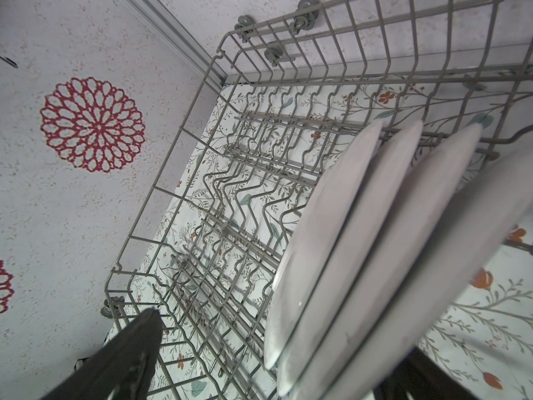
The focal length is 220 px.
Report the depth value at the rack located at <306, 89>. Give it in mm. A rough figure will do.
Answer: 356 millimeters
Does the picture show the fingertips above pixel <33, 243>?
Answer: no
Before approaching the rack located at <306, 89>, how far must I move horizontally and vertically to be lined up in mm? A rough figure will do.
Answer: 77 millimeters to the right, then 67 millimeters up
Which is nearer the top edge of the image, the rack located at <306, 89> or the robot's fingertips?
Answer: the rack located at <306, 89>
